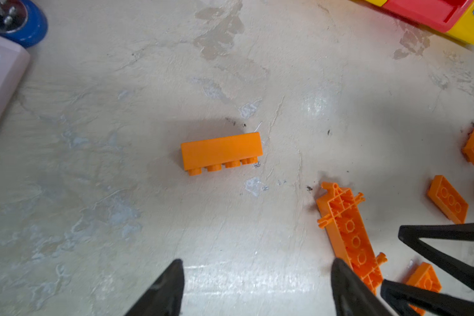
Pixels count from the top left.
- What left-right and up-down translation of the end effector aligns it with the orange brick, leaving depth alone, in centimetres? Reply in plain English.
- 2.8 centimetres to the left and 1.0 centimetres up, then it's aligned.
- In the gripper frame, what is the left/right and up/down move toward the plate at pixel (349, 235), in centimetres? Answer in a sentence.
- In gripper coordinates, pointing the fingers straight at the plate at pixel (349, 235) calls for a shift of 9.0 centimetres to the right and 8.0 centimetres down.
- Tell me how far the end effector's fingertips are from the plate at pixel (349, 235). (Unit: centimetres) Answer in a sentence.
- It's 14.9 centimetres.
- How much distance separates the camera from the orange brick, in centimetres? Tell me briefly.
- Approximately 16.4 centimetres.
